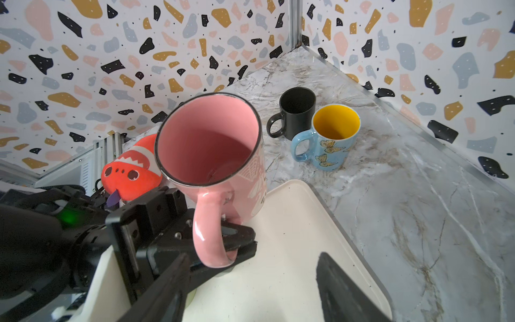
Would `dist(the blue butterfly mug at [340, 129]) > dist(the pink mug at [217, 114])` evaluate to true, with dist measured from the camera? yes
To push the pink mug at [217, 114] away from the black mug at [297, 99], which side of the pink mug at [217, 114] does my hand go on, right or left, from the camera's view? right
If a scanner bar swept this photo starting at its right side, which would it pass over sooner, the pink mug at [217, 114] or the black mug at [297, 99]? the black mug
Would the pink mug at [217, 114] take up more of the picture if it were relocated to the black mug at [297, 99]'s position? no
